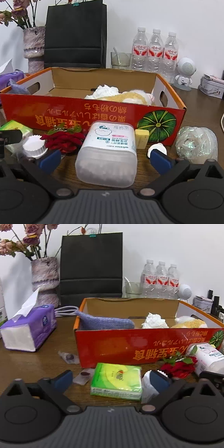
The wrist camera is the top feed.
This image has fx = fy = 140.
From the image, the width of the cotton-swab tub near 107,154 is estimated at 6.3 centimetres.
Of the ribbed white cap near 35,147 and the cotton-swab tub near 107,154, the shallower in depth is the cotton-swab tub.
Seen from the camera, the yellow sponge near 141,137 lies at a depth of 20.0 centimetres.
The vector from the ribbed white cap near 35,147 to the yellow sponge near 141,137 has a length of 15.4 centimetres.
